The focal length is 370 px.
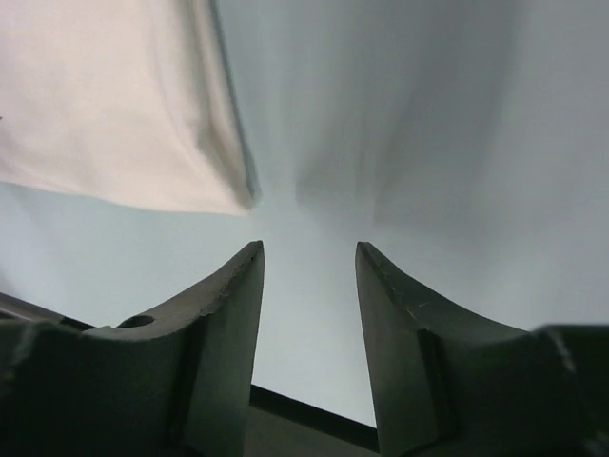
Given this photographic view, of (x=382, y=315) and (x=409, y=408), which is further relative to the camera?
(x=382, y=315)

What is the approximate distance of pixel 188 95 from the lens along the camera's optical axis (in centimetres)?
16.3

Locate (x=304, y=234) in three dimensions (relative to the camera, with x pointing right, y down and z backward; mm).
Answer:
(0, -1, -188)

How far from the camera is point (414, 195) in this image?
0.153 m

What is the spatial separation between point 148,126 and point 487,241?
0.558 ft

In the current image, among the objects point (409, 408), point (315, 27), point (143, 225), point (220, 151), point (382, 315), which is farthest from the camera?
point (143, 225)

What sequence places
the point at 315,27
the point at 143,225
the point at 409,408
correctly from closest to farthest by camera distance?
the point at 409,408, the point at 315,27, the point at 143,225

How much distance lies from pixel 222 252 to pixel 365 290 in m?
0.118

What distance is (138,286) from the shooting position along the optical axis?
277 mm

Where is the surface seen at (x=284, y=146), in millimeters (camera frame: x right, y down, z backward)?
(-10, -42, -168)

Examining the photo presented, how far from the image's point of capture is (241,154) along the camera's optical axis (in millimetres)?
180

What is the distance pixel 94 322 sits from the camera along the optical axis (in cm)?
34.8

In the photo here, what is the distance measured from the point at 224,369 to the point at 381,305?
0.148 ft

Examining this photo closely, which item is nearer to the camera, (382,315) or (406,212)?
(382,315)

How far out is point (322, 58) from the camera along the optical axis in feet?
0.461

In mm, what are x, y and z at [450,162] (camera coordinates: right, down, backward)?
(56, -29, -140)

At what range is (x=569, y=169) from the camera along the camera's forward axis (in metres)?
0.124

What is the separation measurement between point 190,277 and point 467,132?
190mm

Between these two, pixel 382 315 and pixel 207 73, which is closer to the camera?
pixel 382 315

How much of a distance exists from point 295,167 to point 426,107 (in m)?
0.064

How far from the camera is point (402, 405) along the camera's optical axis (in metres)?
0.080

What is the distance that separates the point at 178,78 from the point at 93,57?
5.1cm

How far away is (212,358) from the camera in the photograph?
78 millimetres
